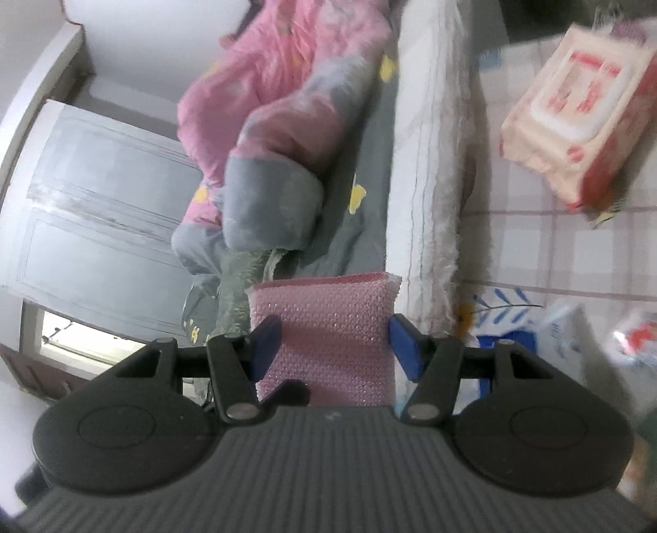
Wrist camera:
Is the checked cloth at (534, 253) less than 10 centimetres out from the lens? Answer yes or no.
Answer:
no
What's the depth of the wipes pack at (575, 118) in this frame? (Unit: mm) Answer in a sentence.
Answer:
The wipes pack at (575, 118) lies at roughly 180 millimetres from the camera.
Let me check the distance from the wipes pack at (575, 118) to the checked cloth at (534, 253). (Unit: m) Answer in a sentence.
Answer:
A straight line from the wipes pack at (575, 118) to the checked cloth at (534, 253) would be 0.131 metres long.
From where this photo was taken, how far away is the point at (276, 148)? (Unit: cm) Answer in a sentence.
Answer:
The distance from the camera to the point at (276, 148) is 47.2 centimetres.
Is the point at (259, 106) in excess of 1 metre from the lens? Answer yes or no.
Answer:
no
